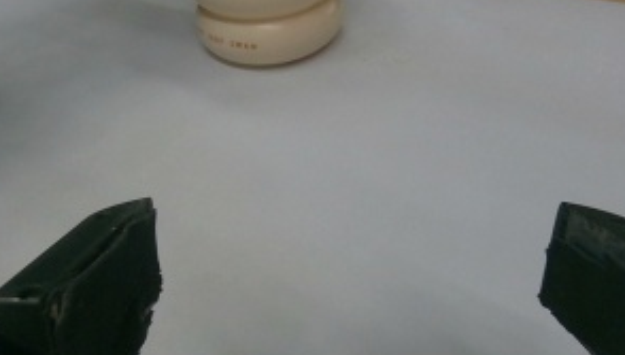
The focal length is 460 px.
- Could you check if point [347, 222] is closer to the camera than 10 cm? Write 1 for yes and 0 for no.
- 0
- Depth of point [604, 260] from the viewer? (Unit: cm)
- 7.7 cm.
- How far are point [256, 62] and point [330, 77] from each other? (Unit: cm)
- 5.0 cm.
